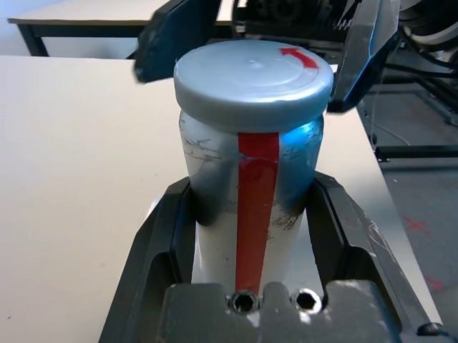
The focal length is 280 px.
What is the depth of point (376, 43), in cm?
10.4
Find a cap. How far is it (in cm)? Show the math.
Location: (245, 85)
Edge pixels: (175, 82), (331, 89)
Span in pixels = √((331 − 175)² + (89 − 82)²) = 156 px
Physical span ≈ 4.7 cm
Depth = focal length × physical span / span in pixels = 280 × 4.7 / 156 = 8.4 cm
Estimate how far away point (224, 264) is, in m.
0.124
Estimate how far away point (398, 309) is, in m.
0.062
